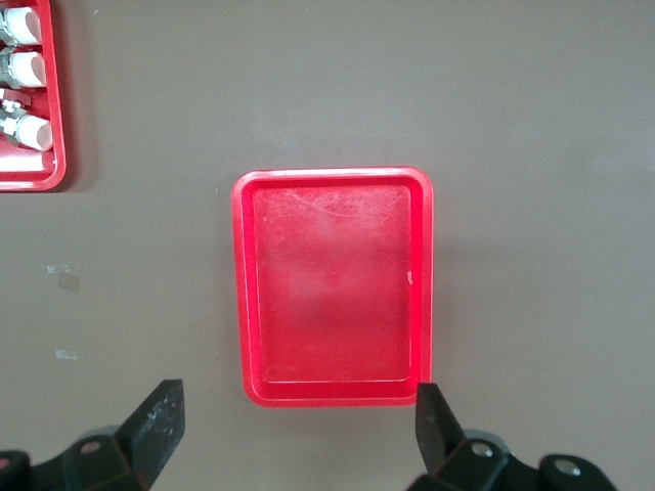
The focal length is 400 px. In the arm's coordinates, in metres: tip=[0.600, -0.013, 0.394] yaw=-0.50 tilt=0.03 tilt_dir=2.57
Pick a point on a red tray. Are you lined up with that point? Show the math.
Red tray: at (333, 242)
Going straight down, the gripper lands at: (328, 257)
Error right in the image ~ 0.006 m
Error up in the image ~ 0.019 m
Image right, in the arm's axes = (cos(yaw), sin(yaw)) = (cos(-0.50), sin(-0.50)) = (0.878, -0.479)
Image up, in the arm's axes = (-sin(yaw), cos(yaw)) = (0.479, 0.878)
Move = error right * image right + error up * image up = 0.006 * (0.878, -0.479) + 0.019 * (0.479, 0.878) = (0.014, 0.014) m
Goal = tip + move = (0.600, -0.013) + (0.014, 0.014) = (0.614, 0.001) m
Distance to move = sqrt(0.014**2 + 0.014**2) = 0.01980 m
Lined up (within 0.02 m)? 0.01980 < 0.02, so yes
